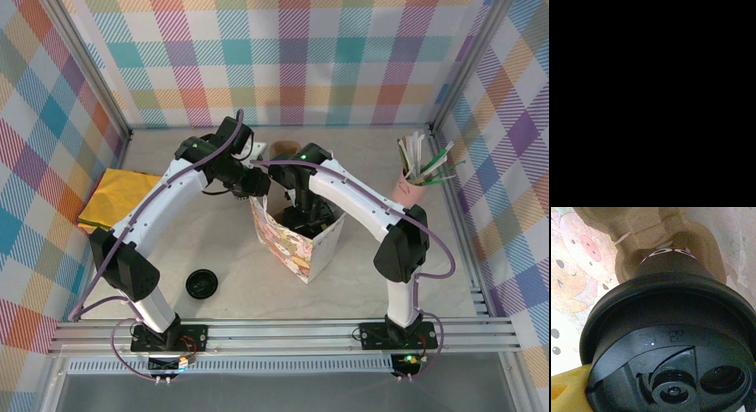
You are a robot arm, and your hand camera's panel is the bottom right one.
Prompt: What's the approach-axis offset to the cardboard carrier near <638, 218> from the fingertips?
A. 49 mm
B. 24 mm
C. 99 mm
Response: C

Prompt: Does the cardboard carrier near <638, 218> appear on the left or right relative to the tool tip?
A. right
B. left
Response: B

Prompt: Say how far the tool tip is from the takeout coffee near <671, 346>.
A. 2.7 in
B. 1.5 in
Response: B

